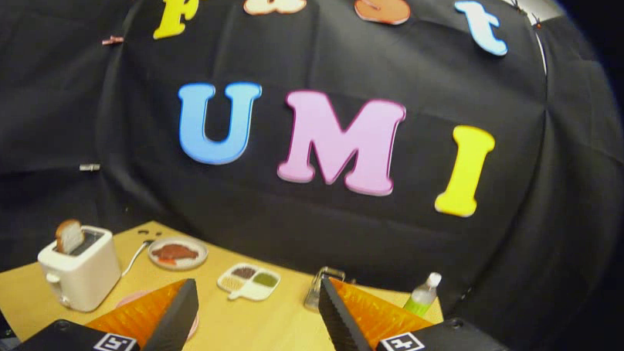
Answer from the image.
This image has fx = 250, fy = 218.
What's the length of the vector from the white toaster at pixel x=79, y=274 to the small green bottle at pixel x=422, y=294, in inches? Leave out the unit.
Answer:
27.5
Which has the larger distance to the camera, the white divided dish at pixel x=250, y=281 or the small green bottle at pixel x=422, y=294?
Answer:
white divided dish
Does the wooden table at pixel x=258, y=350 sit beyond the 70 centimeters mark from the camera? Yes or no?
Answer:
No
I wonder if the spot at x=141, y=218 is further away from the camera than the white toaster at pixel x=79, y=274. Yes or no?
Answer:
Yes
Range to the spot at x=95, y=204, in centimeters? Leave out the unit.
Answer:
83.7
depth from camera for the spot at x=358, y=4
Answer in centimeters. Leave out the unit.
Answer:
64.3
